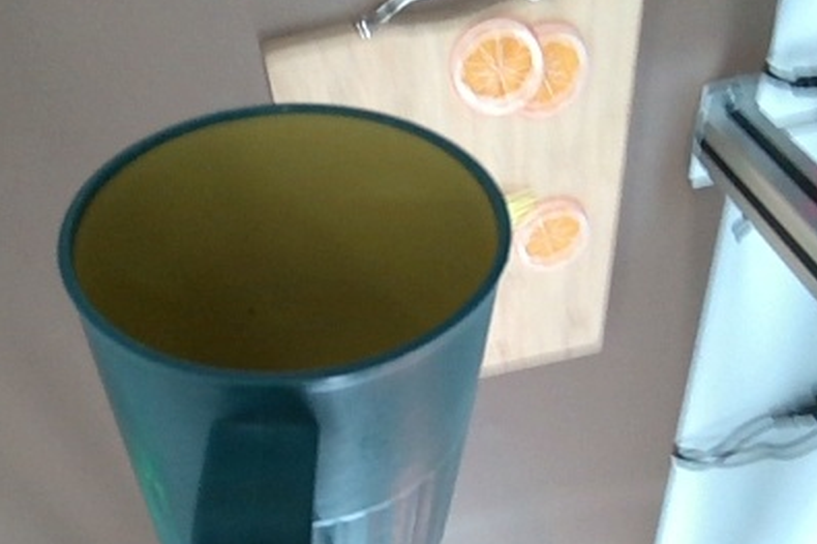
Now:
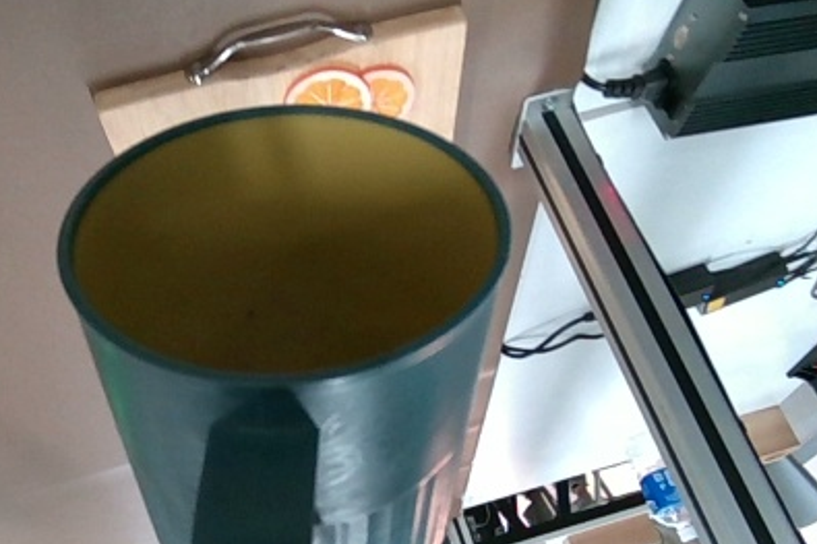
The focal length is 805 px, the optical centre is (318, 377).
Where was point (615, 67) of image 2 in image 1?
[805, 64]
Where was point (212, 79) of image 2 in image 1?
[380, 33]
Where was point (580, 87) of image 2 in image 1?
[765, 82]
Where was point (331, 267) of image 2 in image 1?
moved
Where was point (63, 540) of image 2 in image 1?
out of view
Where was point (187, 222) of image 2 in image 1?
moved
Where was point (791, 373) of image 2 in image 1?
out of view
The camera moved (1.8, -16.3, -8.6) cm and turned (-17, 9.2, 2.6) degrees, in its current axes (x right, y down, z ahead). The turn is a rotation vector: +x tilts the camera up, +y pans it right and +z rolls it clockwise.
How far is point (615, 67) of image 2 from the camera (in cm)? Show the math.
Match in image 1: (805, 64)
Lens distortion: small
Corrected for the turn = (805, 64) rotated by (17, -9.2, -2.6) degrees = (689, -235)
Shift in y = -235 - 67 = -302 px
Pixels from centre = -235 - 377 = -612 px
Depth = (focal length * move down - pixels from centre * move ahead) / shift = (805 * (-16.3) - (-612) * (-8.6)) / (-302) = (-13121.5 - 5263.2) / (-302) = -18384.7 / (-302) = 60.9 cm
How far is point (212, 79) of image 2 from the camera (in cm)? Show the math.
Match in image 1: (380, 33)
Lens distortion: small
Corrected for the turn = (380, 33) rotated by (17, -9.2, -2.6) degrees = (224, -303)
Shift in y = -303 - 79 = -382 px
Pixels from centre = -303 - 377 = -680 px
Depth = (focal length * move down - pixels from centre * move ahead) / shift = (805 * (-16.3) - (-680) * (-8.6)) / (-382) = (-13121.5 - 5848) / (-382) = -18969.5 / (-382) = 49.7 cm
